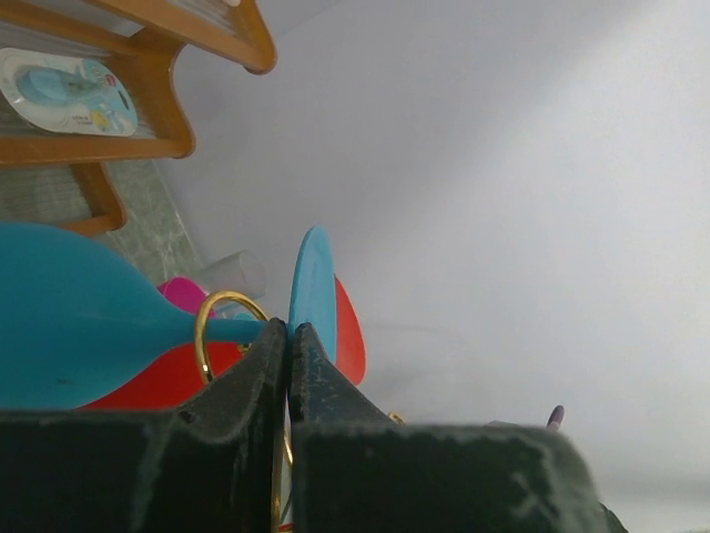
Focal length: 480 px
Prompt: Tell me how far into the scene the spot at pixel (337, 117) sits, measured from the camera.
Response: approx. 76 centimetres

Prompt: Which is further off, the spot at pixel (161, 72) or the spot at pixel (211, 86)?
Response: the spot at pixel (211, 86)

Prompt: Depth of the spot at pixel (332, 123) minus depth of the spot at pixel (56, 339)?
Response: approx. 61 centimetres

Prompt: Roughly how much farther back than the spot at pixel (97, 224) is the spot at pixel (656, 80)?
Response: approx. 11 centimetres

